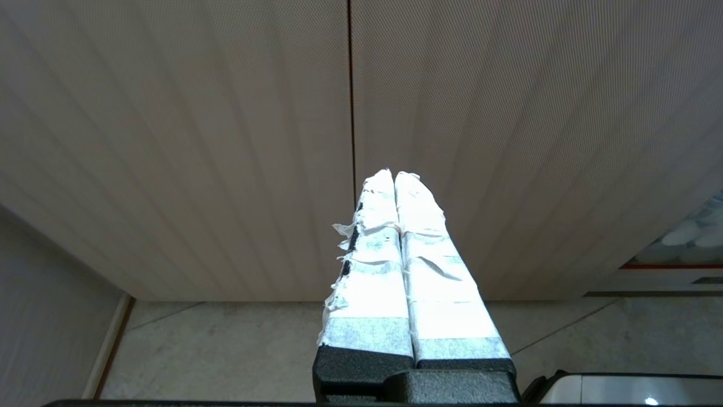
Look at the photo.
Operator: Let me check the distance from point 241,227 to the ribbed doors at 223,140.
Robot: About 16.2 cm.
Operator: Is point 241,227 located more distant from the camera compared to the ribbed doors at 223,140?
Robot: Yep.
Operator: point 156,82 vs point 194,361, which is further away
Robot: Probably point 194,361.
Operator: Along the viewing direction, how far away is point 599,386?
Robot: Depth: 44.1 cm.
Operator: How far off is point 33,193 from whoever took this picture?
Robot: Roughly 43.4 cm.
